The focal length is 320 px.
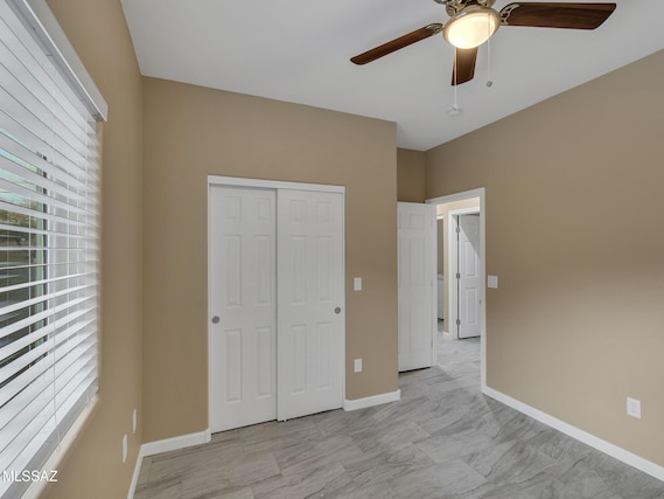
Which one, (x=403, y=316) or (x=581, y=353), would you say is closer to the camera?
(x=581, y=353)

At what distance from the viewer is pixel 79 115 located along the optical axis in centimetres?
115

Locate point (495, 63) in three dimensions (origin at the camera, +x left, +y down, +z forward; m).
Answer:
(-1.13, -1.28, 2.24)

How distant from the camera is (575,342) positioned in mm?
2572

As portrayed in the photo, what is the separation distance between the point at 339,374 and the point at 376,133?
2309mm

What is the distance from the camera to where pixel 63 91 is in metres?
1.01

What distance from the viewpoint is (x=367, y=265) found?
308cm

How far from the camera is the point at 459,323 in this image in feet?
17.1

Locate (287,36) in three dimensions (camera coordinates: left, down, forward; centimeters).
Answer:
(27, -128, 195)

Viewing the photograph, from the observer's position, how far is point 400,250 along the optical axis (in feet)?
12.6

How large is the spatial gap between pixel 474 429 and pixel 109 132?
10.5 ft

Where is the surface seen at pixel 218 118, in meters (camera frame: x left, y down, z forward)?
(0.90, -1.04, 2.55)

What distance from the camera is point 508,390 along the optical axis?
3.09 metres

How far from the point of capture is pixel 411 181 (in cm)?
409

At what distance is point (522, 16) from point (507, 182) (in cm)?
195

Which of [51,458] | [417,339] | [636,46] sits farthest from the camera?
[417,339]

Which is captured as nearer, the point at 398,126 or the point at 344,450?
the point at 344,450

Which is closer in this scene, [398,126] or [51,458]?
[51,458]

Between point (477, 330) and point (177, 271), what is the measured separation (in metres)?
4.74

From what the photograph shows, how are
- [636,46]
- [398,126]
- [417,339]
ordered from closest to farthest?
[636,46], [398,126], [417,339]

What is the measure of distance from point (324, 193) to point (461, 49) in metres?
1.54

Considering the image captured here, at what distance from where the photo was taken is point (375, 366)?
310cm

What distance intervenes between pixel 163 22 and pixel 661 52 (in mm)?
3066
